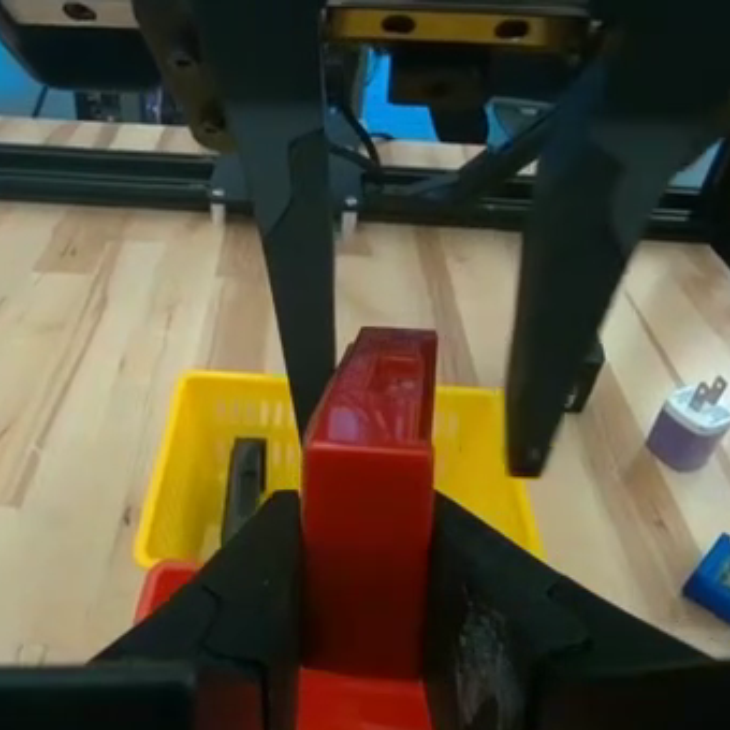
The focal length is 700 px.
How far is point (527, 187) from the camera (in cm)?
60.5
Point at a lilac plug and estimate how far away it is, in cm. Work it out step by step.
Position in the image: (692, 421)
Edge pixels: (663, 463), (723, 379)
Size in pixels = sqrt((723 - 663)^2 + (463 - 379)^2) = 103 px
Real size: about 5.4 cm
Depth = focal length * real size / size in pixels = 700 * 5.4 / 103 = 36.7 cm
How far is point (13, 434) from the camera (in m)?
0.38
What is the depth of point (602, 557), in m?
0.33
